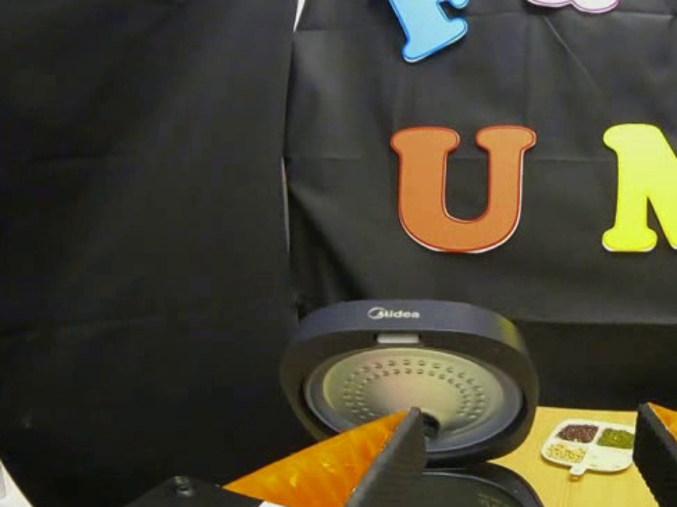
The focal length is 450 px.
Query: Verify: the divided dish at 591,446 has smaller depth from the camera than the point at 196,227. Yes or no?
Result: yes
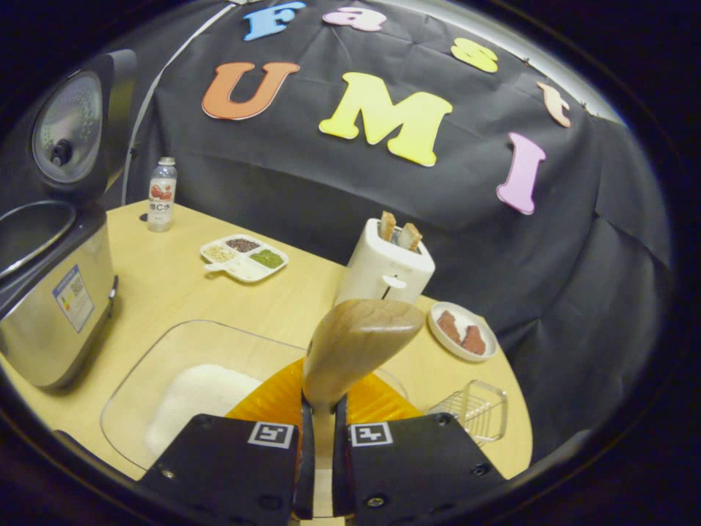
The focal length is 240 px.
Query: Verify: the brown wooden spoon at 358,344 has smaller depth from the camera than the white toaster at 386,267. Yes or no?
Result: yes
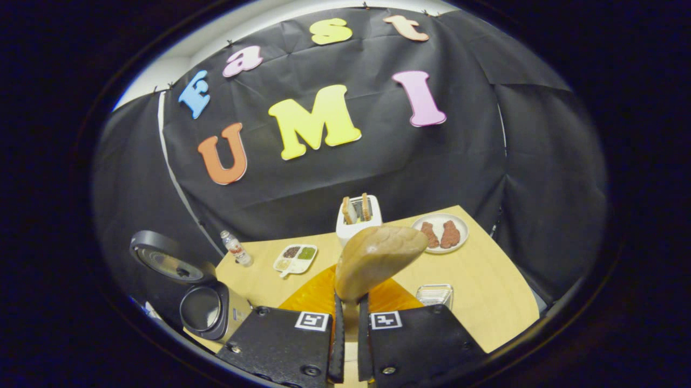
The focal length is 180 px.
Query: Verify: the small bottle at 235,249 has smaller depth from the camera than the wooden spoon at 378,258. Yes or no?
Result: no
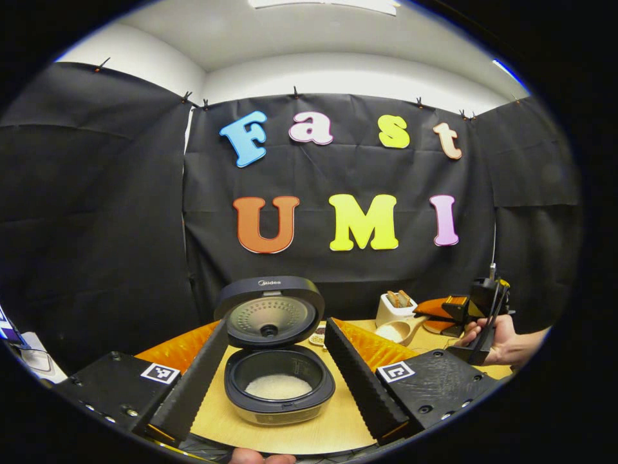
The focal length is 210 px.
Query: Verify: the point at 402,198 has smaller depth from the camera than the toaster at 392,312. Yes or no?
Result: no
